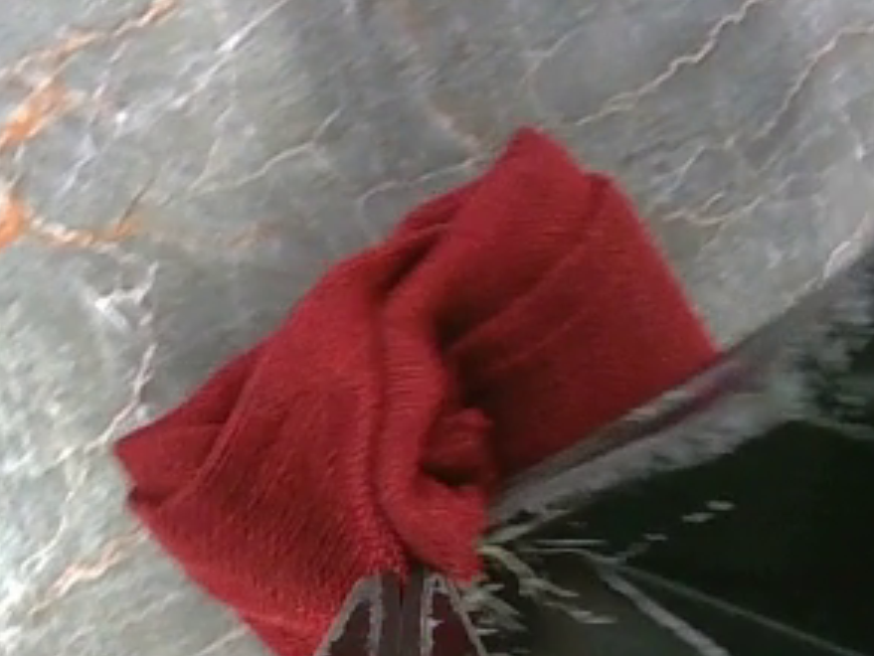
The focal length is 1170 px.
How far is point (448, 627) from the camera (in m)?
0.128
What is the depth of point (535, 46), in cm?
17.6
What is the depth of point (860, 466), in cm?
10.4
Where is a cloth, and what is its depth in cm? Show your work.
Pixel: (523, 314)
Edges: (203, 587), (644, 225)
Size in the image = √((644 - 203)² + (587 - 225)²) = 571 px
Physical size ≈ 8.1 cm
Distance from the camera = focal length × physical size / size in the image = 1170 × 8.1 / 571 = 16.6 cm
